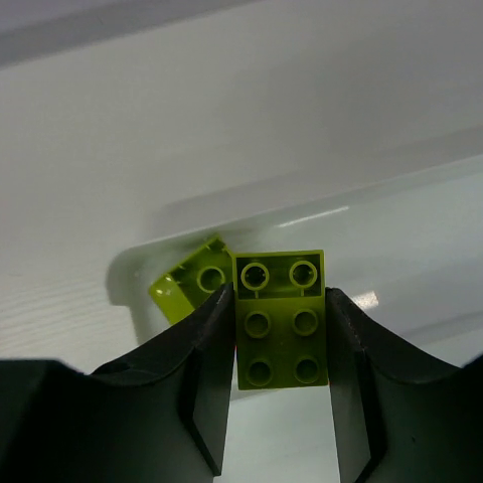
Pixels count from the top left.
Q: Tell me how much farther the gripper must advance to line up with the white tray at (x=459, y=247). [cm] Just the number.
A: 5.9
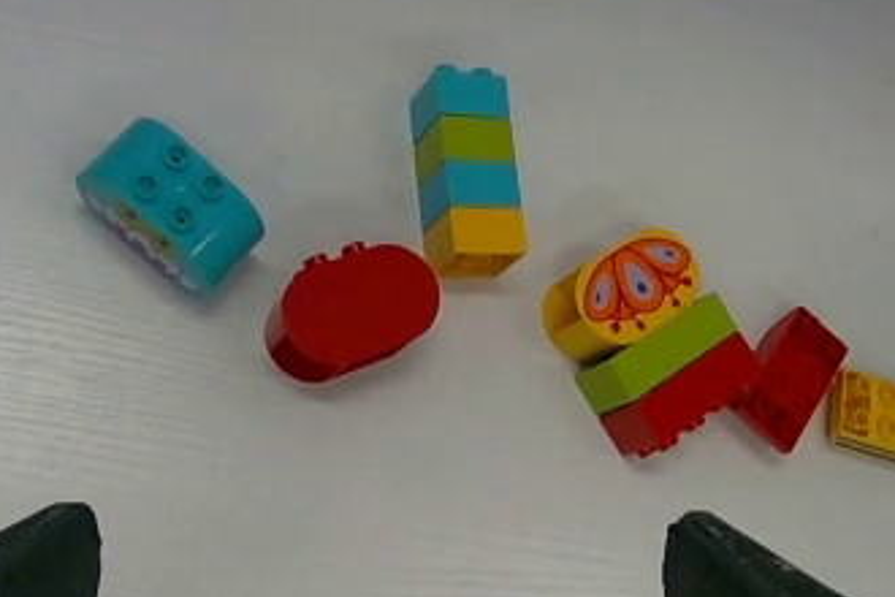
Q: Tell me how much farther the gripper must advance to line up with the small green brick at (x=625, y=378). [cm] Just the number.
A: 19.7
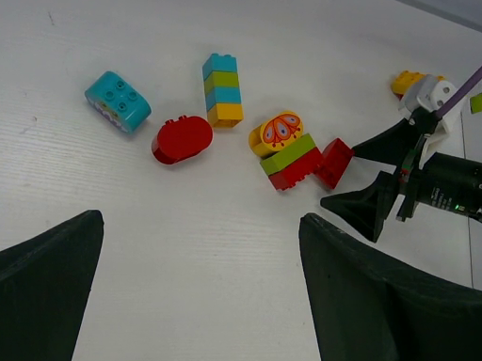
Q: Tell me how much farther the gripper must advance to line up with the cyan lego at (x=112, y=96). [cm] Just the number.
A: 20.7
